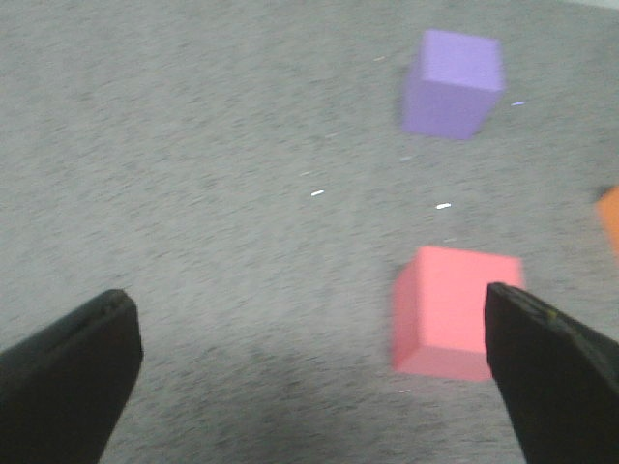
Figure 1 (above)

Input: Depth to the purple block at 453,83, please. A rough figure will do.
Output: 0.36 m
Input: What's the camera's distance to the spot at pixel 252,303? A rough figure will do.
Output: 0.32 m
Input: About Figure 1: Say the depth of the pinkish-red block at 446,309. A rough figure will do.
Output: 0.27 m
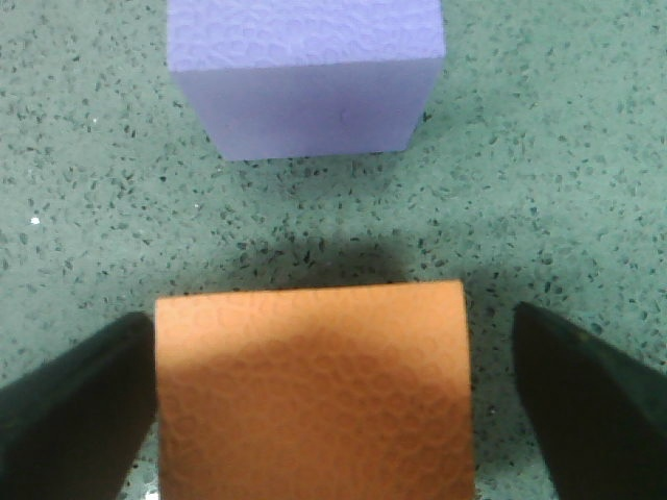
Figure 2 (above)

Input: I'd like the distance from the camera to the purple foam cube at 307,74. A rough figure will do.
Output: 0.11 m
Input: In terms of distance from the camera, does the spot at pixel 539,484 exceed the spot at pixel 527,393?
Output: yep
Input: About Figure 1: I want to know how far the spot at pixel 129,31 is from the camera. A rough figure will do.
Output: 0.44 m
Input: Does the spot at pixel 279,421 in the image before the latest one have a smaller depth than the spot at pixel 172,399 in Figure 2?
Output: nope
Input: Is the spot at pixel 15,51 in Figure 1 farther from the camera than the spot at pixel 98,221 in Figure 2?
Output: yep
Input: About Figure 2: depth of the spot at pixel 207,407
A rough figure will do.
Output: 0.09 m
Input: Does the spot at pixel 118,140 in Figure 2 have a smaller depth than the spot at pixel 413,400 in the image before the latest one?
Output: yep
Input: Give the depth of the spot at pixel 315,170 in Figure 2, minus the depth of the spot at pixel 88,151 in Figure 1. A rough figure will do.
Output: -0.20 m
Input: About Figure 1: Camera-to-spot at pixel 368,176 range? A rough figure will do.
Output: 0.38 m
